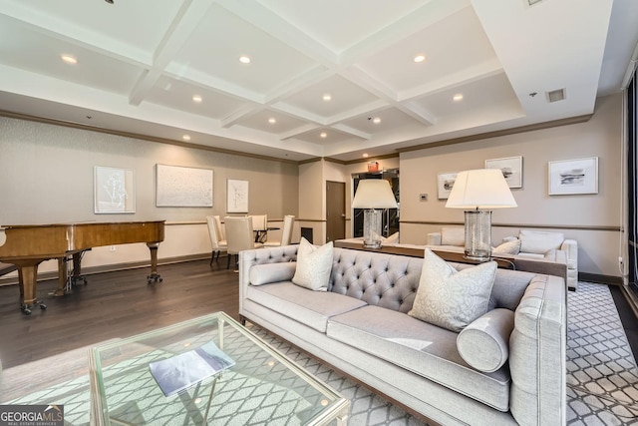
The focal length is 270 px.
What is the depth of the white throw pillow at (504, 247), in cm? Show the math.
Endpoints: (492, 250), (519, 250)
Real size ≈ 26.8 cm
Size in the image = 519 - 492 = 27 px
Depth = focal length · real size / size in the image = 270 · 26.8 / 27 = 268.0 cm
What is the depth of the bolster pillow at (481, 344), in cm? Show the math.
Endpoints: (491, 310), (491, 373)
Real size ≈ 26.3 cm
Size in the image = 373 - 310 = 63 px
Depth = focal length · real size / size in the image = 270 · 26.3 / 63 = 112.7 cm
